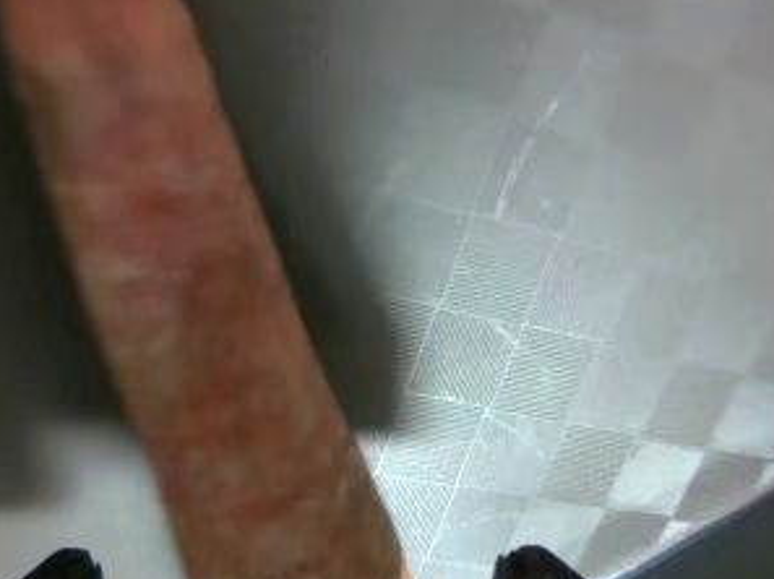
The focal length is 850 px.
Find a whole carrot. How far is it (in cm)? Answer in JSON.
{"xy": [295, 564], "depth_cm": 8.7}
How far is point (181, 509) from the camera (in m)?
0.09
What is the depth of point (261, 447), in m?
0.08
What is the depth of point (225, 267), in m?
0.08
